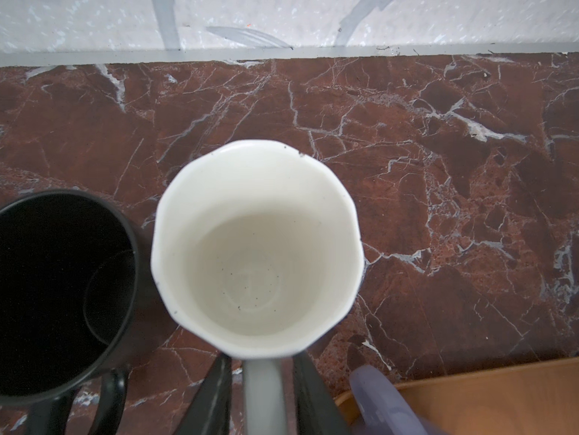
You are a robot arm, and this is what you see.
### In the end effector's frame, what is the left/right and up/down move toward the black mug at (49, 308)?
left by 5.1 inches and down by 1.0 inches

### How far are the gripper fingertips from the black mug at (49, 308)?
approximately 5.7 inches

